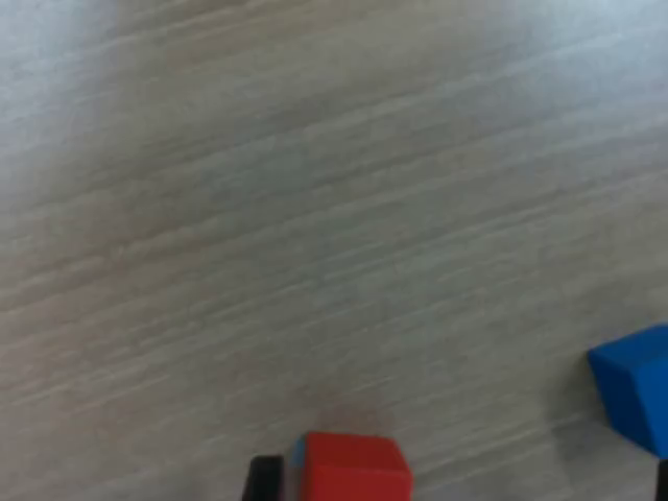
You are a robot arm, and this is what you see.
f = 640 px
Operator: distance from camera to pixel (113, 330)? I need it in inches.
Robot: about 7.0 inches
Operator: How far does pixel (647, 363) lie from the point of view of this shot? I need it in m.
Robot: about 0.165 metres
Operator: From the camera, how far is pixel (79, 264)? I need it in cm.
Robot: about 17.6 centimetres
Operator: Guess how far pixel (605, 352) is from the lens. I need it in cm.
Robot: about 18.3 centimetres
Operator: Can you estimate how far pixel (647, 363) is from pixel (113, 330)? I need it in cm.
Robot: about 14.2 centimetres
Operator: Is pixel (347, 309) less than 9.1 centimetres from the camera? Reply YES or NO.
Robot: NO
